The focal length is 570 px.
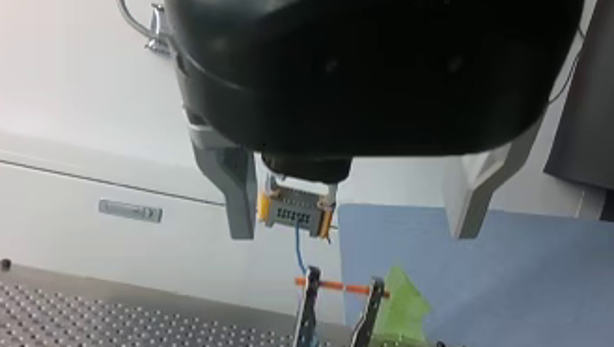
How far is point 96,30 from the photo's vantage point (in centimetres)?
129.8

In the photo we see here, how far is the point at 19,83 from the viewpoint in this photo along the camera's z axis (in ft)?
4.29

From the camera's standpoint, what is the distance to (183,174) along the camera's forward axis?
1.24m

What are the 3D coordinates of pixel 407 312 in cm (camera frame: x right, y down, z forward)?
(12.3, 17.0, 68.5)

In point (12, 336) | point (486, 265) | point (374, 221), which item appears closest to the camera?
point (12, 336)

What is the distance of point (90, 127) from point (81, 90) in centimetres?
8.6

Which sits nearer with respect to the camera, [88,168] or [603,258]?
[603,258]

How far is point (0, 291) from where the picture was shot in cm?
55.2

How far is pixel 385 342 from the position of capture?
63.0cm

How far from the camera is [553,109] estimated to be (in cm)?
129.5

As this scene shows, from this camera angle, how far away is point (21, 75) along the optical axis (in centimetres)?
130.5

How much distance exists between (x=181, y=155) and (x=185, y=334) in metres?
0.83

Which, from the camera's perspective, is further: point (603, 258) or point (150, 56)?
point (150, 56)

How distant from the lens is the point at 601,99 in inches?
46.56

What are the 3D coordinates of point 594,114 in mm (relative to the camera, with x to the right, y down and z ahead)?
(598, -122, 1192)

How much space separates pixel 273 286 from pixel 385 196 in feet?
1.08

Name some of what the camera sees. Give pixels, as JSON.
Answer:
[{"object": "thin orange bar", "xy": [340, 288]}]

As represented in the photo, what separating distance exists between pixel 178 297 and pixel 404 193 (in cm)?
72.7
